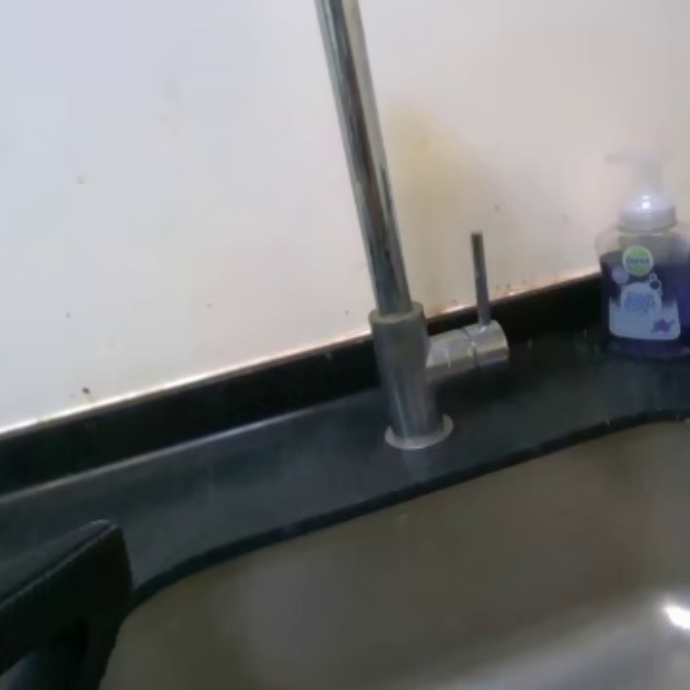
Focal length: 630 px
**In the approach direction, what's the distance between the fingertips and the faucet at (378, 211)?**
0.316 m

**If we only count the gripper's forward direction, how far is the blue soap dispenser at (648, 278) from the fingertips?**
0.395 m

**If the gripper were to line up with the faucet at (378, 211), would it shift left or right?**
left

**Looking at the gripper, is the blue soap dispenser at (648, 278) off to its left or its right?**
right

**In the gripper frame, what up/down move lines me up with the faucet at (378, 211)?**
0.036 m down

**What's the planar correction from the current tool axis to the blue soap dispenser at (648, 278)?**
0.164 m right, 0.112 m down

